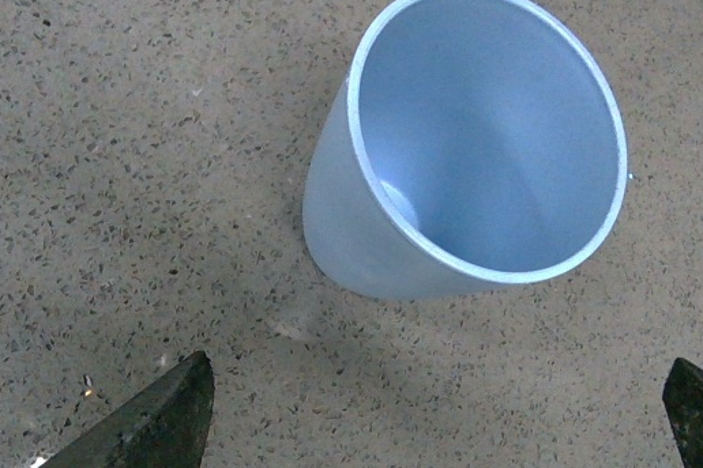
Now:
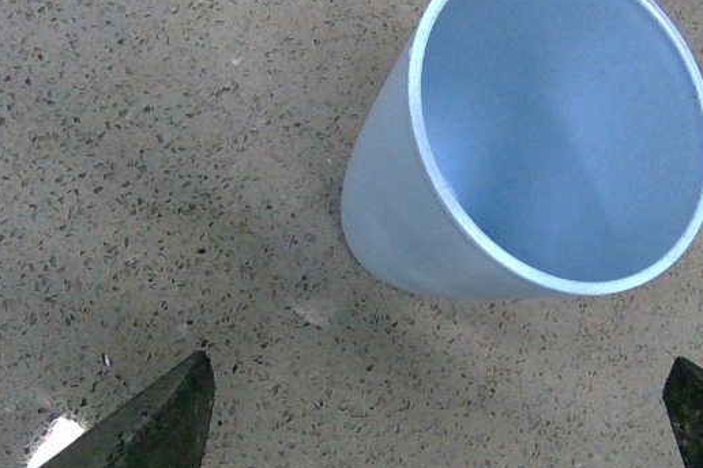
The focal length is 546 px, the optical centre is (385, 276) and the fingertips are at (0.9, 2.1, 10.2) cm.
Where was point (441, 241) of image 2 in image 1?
[390, 247]
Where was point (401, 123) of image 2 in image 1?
[344, 143]
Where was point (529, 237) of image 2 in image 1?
[472, 237]
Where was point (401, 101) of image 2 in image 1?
[343, 123]
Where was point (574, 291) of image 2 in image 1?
[511, 281]
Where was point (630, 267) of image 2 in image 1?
[560, 255]
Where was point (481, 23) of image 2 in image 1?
[412, 52]
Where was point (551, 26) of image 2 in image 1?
[477, 51]
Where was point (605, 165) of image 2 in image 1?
[537, 169]
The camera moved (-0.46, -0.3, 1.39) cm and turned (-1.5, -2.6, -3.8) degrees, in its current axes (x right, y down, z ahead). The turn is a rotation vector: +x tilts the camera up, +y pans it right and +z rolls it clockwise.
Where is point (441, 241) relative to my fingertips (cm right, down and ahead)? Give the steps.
Match in image 1: (390, 247)
Lens distortion: small
Corrected for the turn = (390, 247) rotated by (1.5, 2.6, 3.8) degrees = (417, 234)
Disparity in x = 417 - 441 = -24 px
Pixels from centre = 417 - 385 = 32 px
Depth = (focal length · move right - pixels from centre · move ahead) / disparity = (546 · (-0.46) - 32 · 1.39) / (-24) = (-251.16 - 44.48) / (-24) = -295.64 / (-24) = 12.3 cm
Right of the camera = (x - centre x) · depth / focal length = (441 - 385) · 12.3 / 546 = 1.3 cm
Down from the camera = (y - centre y) · depth / focal length = (241 - 276) · 12.3 / 546 = -0.8 cm
Offset = (right, down, depth) - fingertips = (1.3, -0.8, 12.3) - (0.9, 2.1, 10.2) = (0.4, -2.9, 2.1) cm
If I closed now, would that point be between the fingertips? no
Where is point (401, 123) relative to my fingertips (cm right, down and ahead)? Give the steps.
Match in image 1: (344, 143)
Lens distortion: small
Corrected for the turn = (344, 143) rotated by (1.5, 2.6, 3.8) degrees = (378, 126)
Disparity in x = 378 - 401 = -23 px
Pixels from centre = 378 - 385 = -7 px
Depth = (focal length · move right - pixels from centre · move ahead) / disparity = (546 · (-0.46) - (-7) · 1.39) / (-23) = (-251.16 - (-9.73)) / (-23) = -241.43 / (-23) = 10.5 cm
Right of the camera = (x - centre x) · depth / focal length = (401 - 385) · 10.5 / 546 = 0.3 cm
Down from the camera = (y - centre y) · depth / focal length = (123 - 276) · 10.5 / 546 = -2.9 cm
Offset = (right, down, depth) - fingertips = (0.3, -2.9, 10.5) - (0.9, 2.1, 10.2) = (-0.6, -5.0, 0.3) cm
If I closed now, would that point be between the fingertips? no
